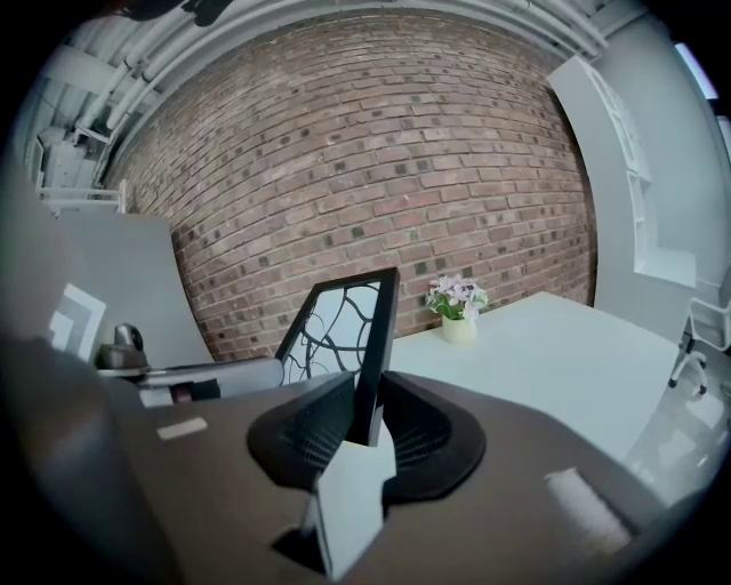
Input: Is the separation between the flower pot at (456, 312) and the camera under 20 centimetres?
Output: no
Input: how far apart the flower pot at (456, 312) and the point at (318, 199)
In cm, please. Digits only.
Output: 56.2
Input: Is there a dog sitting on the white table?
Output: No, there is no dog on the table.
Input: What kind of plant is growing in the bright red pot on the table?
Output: The pot is pale yellow, holding pinkish flowers.
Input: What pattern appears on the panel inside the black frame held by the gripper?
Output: The panel has dark, curving lines that cross over a light background.
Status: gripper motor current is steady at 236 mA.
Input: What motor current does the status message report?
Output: 236 mA
